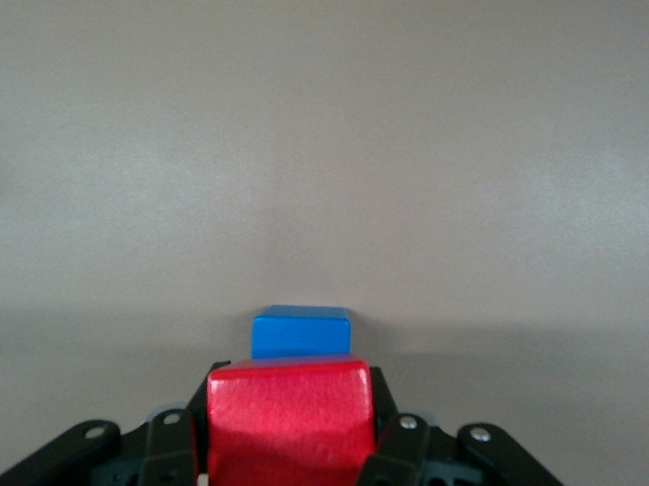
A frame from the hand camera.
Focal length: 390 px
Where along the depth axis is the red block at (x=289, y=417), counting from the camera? 4.7 inches
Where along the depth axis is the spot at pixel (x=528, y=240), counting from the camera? 9.3 inches
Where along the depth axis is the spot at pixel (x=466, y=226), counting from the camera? 9.4 inches
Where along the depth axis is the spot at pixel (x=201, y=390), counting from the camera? 5.3 inches
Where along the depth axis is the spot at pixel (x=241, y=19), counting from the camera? 9.7 inches
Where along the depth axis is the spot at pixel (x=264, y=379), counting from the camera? 4.8 inches
